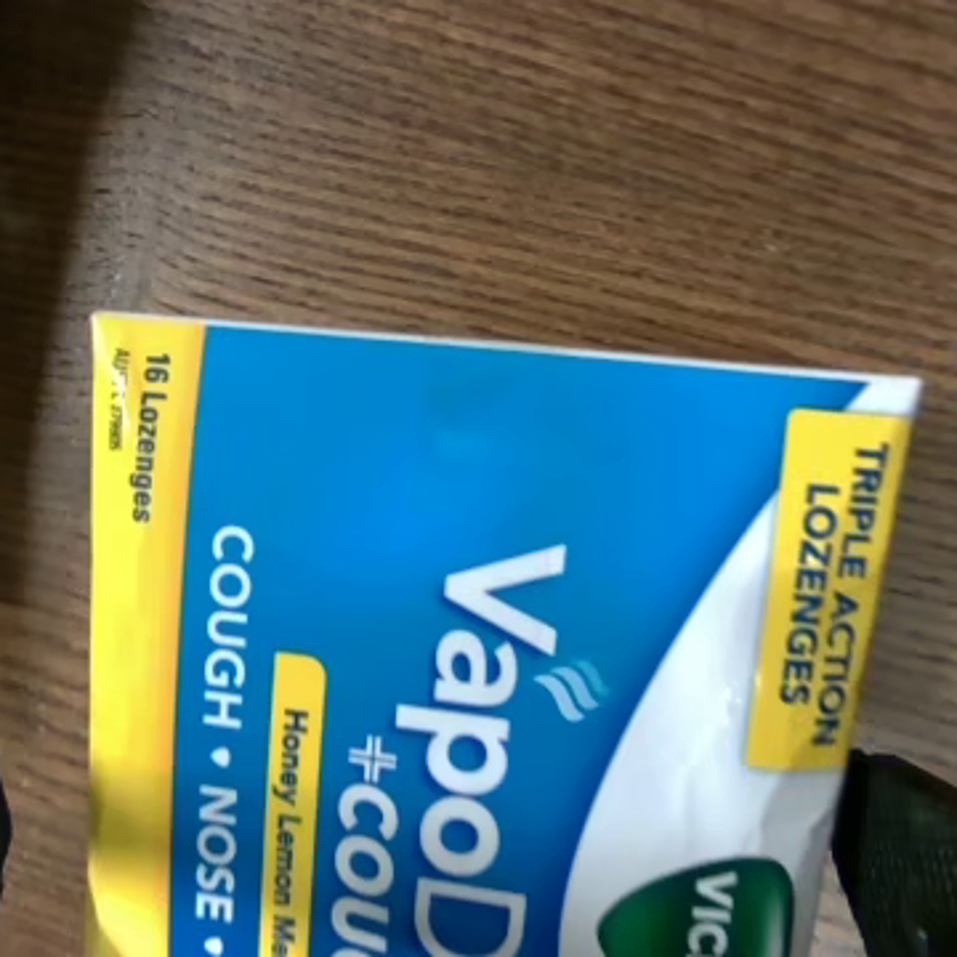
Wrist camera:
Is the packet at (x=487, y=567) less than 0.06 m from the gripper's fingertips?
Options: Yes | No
Yes
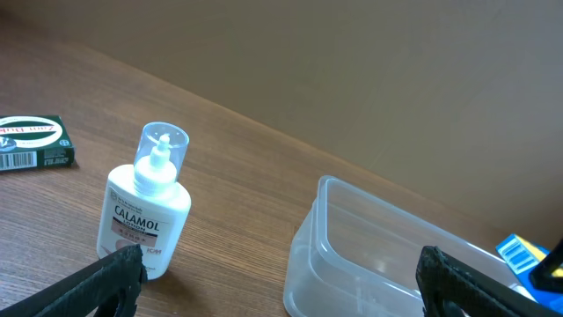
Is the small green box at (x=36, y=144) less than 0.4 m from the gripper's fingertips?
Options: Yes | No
Yes
